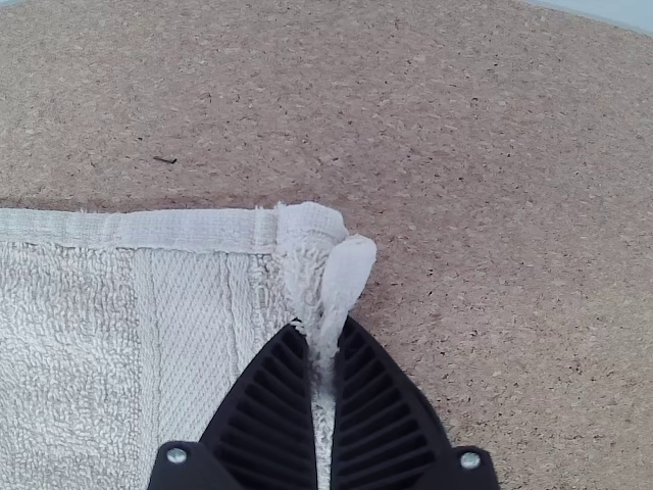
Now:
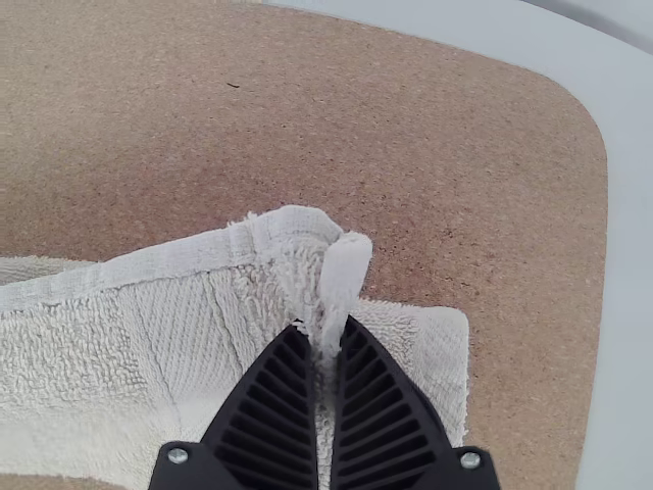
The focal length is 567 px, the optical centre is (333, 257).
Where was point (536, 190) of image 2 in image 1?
out of view
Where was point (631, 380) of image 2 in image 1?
out of view
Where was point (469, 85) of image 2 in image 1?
[579, 77]
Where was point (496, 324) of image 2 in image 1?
[633, 472]
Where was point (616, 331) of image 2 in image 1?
out of view
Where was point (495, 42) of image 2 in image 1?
out of view
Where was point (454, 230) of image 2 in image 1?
[584, 359]
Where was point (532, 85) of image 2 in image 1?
out of view
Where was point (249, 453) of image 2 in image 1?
on the gripper
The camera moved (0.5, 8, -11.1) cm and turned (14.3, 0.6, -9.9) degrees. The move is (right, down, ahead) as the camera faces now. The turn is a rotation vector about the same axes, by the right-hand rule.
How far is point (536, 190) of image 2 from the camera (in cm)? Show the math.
In image 1: out of view, so can't triangulate
Depth ≈ 23.9 cm
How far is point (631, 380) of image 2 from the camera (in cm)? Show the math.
In image 1: out of view, so can't triangulate
Depth ≈ 22.0 cm
